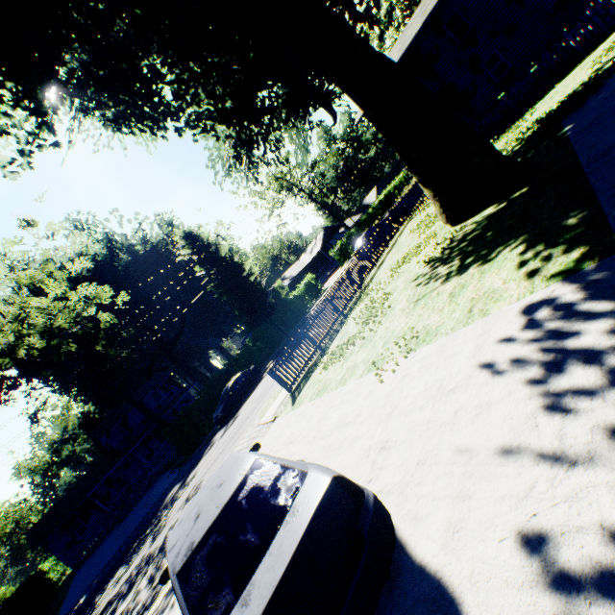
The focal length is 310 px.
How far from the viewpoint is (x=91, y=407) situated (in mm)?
67125

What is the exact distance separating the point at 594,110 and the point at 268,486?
37.1ft

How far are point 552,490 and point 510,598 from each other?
813mm

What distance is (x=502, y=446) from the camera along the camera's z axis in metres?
3.02

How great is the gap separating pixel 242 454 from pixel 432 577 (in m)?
2.43

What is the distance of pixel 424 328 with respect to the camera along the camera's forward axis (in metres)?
6.50

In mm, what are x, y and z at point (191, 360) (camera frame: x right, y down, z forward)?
(-24406, 11241, 64812)

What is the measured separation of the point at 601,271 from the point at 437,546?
3570 millimetres

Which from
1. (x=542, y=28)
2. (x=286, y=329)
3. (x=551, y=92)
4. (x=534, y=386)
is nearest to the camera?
(x=534, y=386)

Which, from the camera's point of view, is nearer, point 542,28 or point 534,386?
point 534,386

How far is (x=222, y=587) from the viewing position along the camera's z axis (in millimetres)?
2613

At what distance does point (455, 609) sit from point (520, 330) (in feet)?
10.2

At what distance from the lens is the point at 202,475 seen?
47.2 feet

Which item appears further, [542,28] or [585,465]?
[542,28]

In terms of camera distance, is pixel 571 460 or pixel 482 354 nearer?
pixel 571 460

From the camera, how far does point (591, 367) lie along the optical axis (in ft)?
9.41

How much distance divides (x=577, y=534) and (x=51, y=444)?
3896 inches

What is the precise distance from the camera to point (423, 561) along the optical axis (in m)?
2.80

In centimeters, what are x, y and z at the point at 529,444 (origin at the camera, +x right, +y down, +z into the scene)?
(203, 125, 280)

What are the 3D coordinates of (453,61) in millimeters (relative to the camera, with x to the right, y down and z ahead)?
(9794, -16518, 20688)

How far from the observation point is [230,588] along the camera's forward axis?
101 inches

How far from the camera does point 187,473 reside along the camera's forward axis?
60.7ft

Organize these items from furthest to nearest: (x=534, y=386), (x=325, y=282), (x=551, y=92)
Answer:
(x=325, y=282)
(x=551, y=92)
(x=534, y=386)
